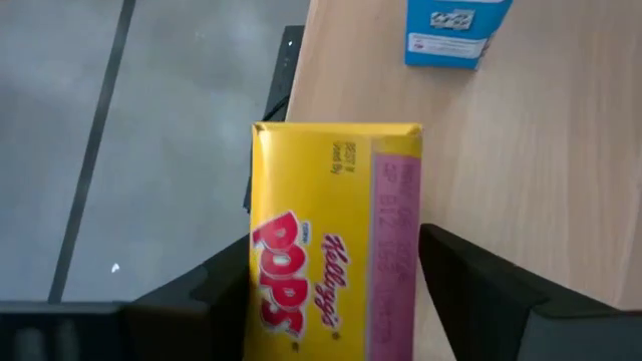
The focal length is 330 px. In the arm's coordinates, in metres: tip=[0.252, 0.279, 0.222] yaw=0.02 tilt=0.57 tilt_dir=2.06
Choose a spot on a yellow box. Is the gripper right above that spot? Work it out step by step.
Yellow box: pixel (336, 241)
Where the gripper would land: (353, 239)
Gap right in the image ≈ 0.005 m, ignoring height (the point only appears left of the landing spot because of the viewpoint)
Gap up in the image ≈ 0.001 m
Image right, in the arm's axes = (cos(yaw), sin(yaw)) = (cos(0.02), sin(0.02)) = (1.000, 0.020)
Image up, in the arm's axes = (-sin(yaw), cos(yaw)) = (-0.020, 1.000)
Move = gap right * image right + gap up * image up = 0.005 * (1.000, 0.020) + 0.001 * (-0.020, 1.000) = (0.005, 0.001) m
Target = tip + move = (0.252, 0.279) + (0.005, 0.001) = (0.257, 0.280) m
Distance to move = sqrt(0.005^2 + 0.001^2) = 0.005 m
Lined up (within 0.02 m)? 0.005 < 0.02, so yes
